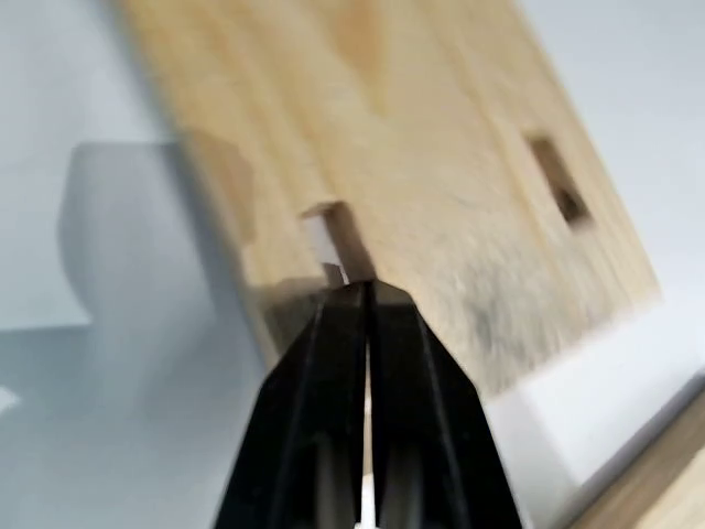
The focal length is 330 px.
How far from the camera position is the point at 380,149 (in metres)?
0.113

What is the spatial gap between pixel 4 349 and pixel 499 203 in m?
0.160

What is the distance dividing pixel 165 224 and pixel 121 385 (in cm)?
4.6

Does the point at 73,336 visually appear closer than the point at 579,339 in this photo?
Yes

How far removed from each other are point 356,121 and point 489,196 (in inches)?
2.22

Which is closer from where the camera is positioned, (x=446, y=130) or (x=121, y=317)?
(x=121, y=317)

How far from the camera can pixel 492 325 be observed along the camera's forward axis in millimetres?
117

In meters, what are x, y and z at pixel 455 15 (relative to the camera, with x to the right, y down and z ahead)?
(0.040, -0.109, 0.136)

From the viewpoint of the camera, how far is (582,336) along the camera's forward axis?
130mm

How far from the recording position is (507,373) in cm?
11.6

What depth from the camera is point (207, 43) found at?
0.327 feet

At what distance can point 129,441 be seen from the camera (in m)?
0.089

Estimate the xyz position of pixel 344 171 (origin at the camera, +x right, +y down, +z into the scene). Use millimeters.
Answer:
(-4, -36, 107)

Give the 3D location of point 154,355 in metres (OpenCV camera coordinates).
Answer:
(-0.057, 0.020, 0.094)

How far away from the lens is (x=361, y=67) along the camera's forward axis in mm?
116

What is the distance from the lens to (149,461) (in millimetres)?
90

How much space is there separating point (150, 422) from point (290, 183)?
77 millimetres

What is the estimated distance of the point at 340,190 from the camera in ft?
0.347

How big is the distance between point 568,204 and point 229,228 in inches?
5.29

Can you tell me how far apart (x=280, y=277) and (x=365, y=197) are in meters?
0.038
